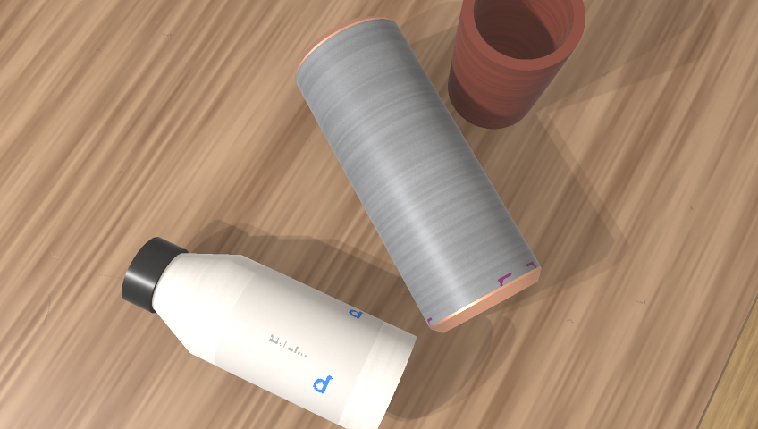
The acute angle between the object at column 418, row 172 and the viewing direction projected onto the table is 31 degrees.
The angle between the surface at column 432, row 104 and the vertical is 48 degrees.
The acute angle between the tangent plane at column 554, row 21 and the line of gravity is 2 degrees.
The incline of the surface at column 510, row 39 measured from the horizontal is 88 degrees.
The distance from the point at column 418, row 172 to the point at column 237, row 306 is 89 mm.
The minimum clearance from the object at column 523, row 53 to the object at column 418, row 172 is 11 mm.
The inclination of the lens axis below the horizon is 77 degrees.
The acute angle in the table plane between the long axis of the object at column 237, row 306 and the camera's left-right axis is 25 degrees.
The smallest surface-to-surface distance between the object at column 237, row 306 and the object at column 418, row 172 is 7 mm.
